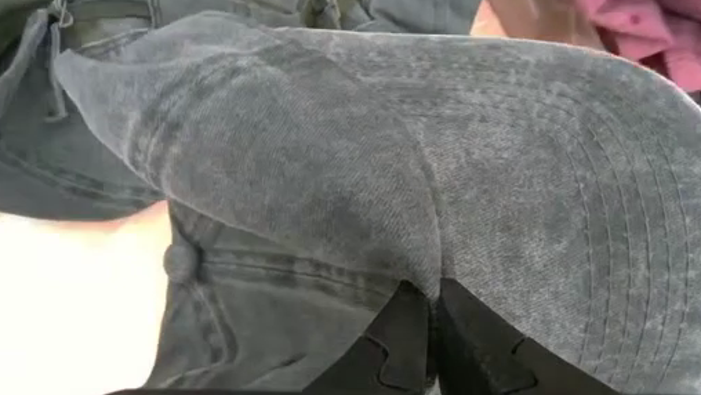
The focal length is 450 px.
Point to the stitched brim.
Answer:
(617, 189)

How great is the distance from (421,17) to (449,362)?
0.35 m

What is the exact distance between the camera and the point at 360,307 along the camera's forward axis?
121mm

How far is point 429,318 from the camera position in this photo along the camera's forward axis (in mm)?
86

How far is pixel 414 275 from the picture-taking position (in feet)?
0.35

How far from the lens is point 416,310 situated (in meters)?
0.09

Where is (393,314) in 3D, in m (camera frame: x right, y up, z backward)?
(0.008, -0.022, -0.082)

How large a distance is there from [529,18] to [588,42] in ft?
0.23

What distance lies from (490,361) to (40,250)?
278mm

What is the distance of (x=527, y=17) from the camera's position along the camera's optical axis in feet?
1.50

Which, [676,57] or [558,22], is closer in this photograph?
[676,57]

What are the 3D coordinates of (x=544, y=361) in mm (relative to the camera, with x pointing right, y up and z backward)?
(29, -24, -63)

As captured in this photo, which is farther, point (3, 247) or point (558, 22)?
point (558, 22)

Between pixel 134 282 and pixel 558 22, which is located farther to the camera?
pixel 558 22

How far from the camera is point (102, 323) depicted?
26.9 centimetres

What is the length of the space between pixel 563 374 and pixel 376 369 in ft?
0.09

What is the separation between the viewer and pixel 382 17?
1.187 ft

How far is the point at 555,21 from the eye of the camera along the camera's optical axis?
44.7 cm
